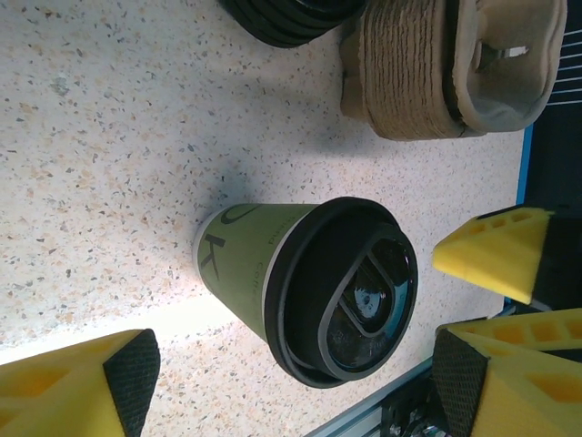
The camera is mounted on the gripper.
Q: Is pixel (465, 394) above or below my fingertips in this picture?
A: Below.
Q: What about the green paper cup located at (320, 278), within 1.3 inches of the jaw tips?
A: No.
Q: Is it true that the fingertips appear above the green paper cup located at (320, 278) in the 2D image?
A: No.
